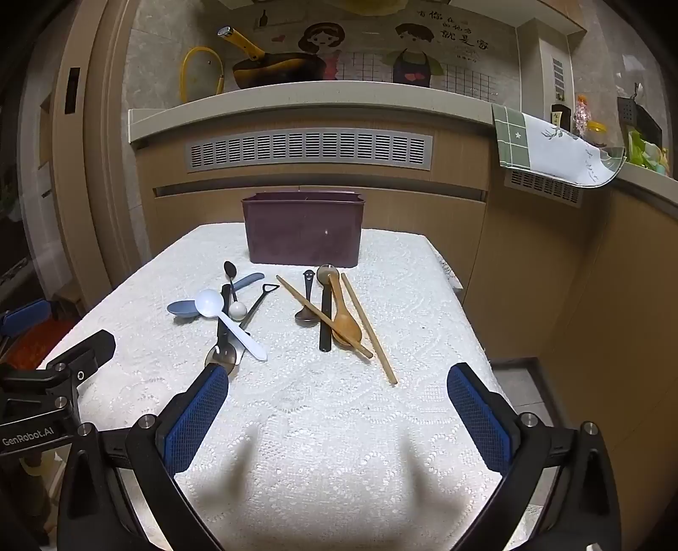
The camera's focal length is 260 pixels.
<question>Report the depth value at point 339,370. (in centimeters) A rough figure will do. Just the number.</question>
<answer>23</answer>
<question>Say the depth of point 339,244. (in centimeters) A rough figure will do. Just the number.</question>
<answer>39</answer>
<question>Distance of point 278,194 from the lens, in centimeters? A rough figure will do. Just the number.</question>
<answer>43</answer>
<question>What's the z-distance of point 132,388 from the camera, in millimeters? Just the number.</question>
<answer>181</answer>
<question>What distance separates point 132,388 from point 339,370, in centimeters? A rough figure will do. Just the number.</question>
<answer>21</answer>
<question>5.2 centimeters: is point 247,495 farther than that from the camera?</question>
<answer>Yes</answer>
